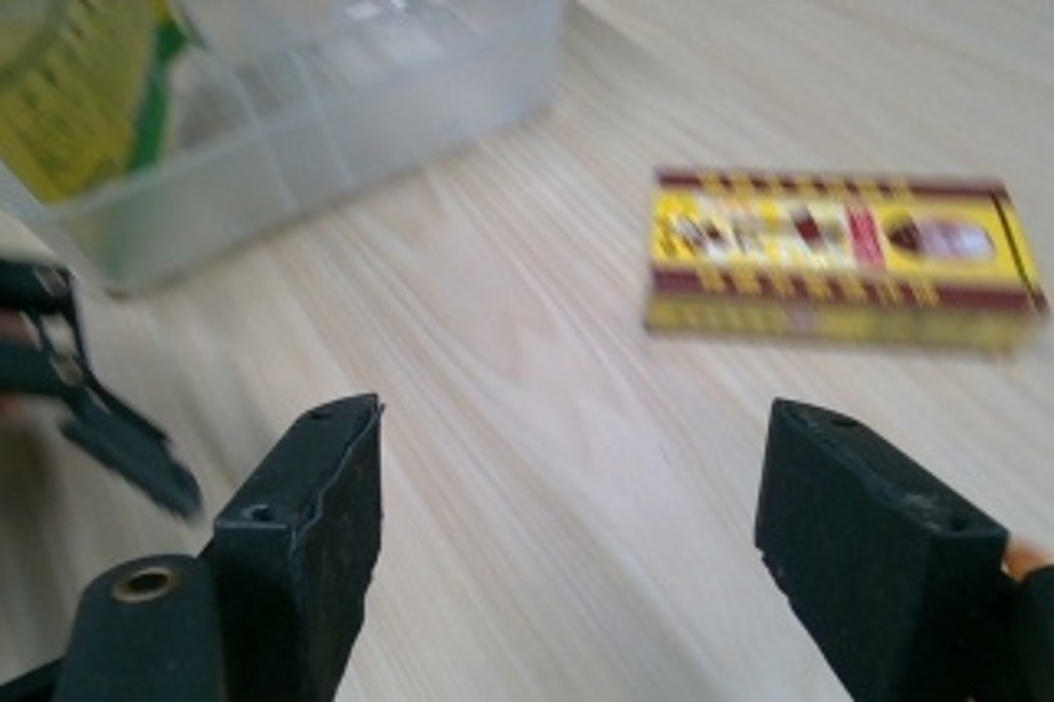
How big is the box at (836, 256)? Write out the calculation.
True size ≈ 12.0 cm
Endpoints: (650, 245), (1034, 268)
Size in the image = √((1034 − 650)² + (268 − 245)²) = 385 px
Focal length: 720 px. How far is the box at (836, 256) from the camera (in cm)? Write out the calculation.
Depth = focal length × true size ÷ size in the image = 720 × 12.0 ÷ 385 = 22.4 cm
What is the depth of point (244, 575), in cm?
6.6
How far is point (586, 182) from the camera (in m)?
0.297
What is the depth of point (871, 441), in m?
0.086
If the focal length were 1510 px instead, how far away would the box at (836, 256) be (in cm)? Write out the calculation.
Depth = focal length × true size ÷ size in the image = 1510 × 12.0 ÷ 385 = 47.1 cm
